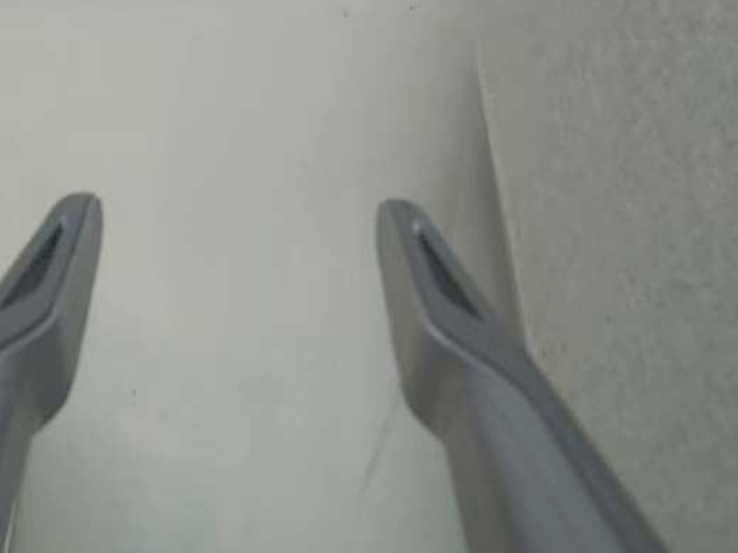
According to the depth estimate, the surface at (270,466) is 37.0 centimetres from the camera.
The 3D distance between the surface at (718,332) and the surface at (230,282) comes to 30.3 centimetres.
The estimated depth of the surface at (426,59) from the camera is 51.8 centimetres.
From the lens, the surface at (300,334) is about 40.6 centimetres away.
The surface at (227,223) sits 43.7 centimetres from the camera.
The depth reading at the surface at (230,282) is 41.7 centimetres.
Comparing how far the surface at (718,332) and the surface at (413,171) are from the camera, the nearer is the surface at (718,332).
